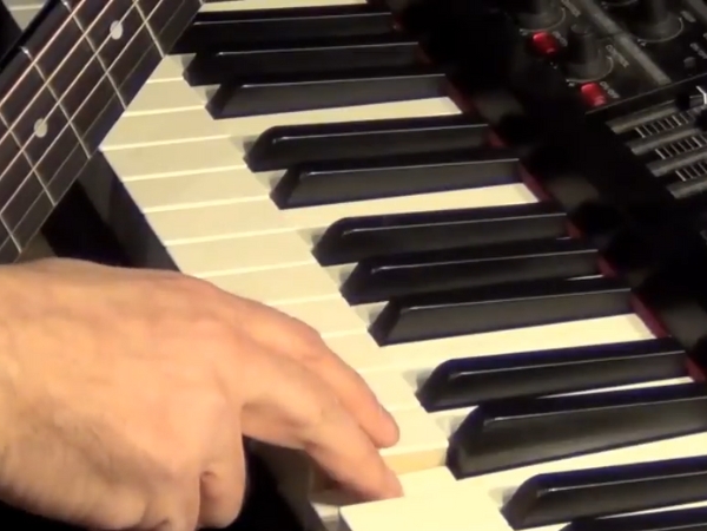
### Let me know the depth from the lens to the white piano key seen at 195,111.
77.6 cm

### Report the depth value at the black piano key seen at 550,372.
68.4 cm

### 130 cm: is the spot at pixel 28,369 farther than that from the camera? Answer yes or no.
no

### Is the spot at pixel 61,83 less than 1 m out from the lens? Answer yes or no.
yes

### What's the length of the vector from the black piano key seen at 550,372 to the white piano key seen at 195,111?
17.6 cm

